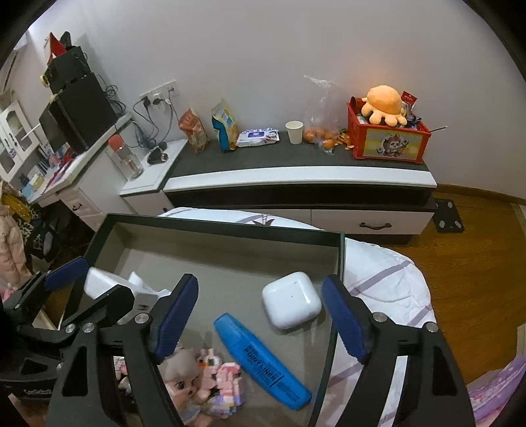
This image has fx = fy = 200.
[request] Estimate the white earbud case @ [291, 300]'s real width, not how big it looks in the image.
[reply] 4.4 cm or so.
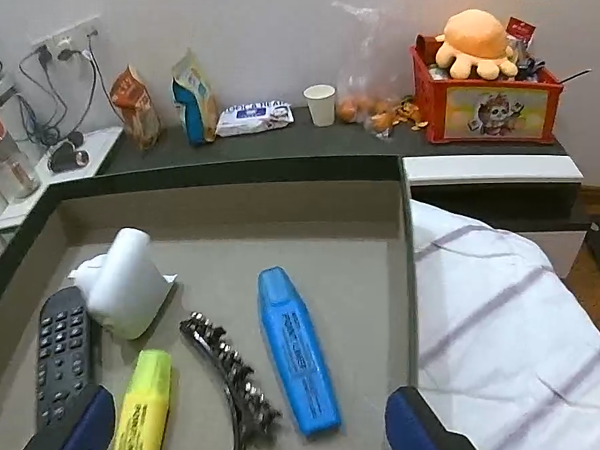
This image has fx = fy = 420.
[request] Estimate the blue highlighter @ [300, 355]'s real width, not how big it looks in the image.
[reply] 2.7 cm or so.
